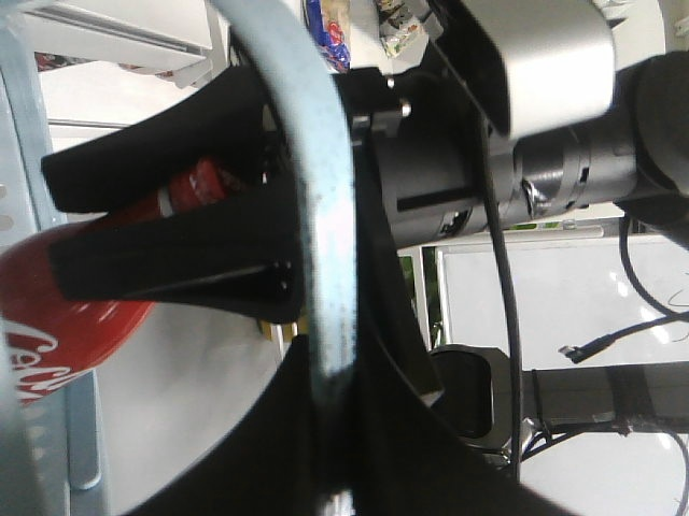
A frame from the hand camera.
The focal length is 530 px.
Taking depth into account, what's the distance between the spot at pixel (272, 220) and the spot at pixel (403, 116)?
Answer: Roughly 5.9 centimetres.
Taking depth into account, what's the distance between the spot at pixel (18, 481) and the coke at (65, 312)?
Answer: Roughly 4.8 centimetres.
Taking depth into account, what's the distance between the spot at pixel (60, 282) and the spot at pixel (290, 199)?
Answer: Roughly 6.9 centimetres.
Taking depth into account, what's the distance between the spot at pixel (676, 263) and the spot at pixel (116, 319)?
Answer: Roughly 112.6 centimetres.
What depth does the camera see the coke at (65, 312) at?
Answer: Roughly 16.7 centimetres.
